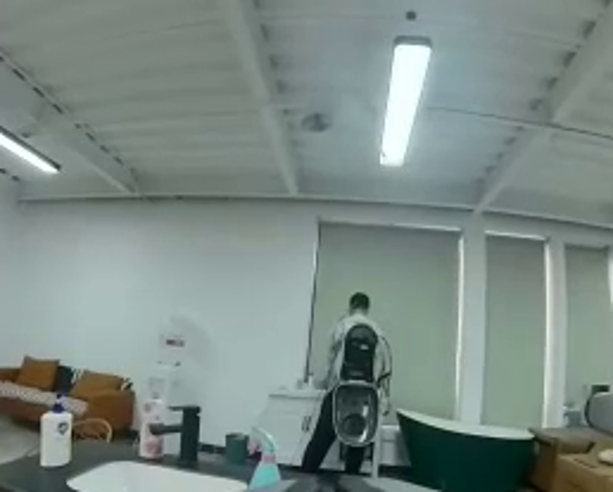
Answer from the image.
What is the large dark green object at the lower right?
Bathtub
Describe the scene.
A person wearing a backpack stands with their back to the camera in a white room with tall, covered windows. A counter with a sink, a black faucet and some bottles is in the foreground. A brown sofa is on the left and a dark green bathtub is on the right.
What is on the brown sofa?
Cushions and a blanket
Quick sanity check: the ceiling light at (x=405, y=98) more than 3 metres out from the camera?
no
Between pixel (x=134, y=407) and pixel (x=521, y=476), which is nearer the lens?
Pixel (x=521, y=476).
